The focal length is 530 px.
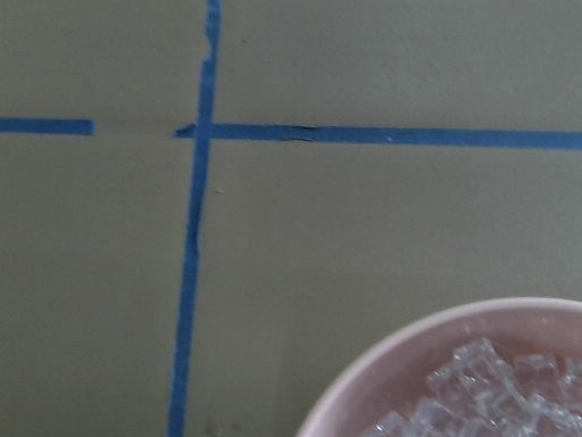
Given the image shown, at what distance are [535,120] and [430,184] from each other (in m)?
0.071

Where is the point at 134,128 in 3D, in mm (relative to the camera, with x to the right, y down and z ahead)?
(-98, -57, 336)

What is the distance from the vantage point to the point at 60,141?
1.127 feet

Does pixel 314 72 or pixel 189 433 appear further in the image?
pixel 314 72

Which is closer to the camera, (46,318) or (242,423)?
(242,423)

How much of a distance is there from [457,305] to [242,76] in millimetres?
188

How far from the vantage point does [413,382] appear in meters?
0.249

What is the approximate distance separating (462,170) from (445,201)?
0.069 feet

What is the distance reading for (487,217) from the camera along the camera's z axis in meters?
0.296

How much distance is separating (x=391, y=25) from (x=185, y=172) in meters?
0.154

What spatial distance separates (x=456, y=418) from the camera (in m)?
0.242

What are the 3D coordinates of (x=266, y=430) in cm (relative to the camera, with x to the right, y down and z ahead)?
(-1.4, 12.0, 29.4)

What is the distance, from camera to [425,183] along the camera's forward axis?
30.4 centimetres

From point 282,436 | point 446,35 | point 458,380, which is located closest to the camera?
point 458,380

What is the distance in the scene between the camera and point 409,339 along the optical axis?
0.203 metres

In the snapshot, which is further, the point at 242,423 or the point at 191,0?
the point at 191,0

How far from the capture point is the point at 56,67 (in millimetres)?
352

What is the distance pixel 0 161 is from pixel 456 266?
0.294m

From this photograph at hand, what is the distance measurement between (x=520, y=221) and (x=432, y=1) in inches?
5.61

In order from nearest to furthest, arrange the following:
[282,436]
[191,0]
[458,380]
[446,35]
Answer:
[458,380] → [282,436] → [446,35] → [191,0]

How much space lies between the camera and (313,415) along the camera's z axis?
0.199m

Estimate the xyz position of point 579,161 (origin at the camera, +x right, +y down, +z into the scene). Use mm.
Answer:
(163, -33, 293)

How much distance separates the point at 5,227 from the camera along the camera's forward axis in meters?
0.340
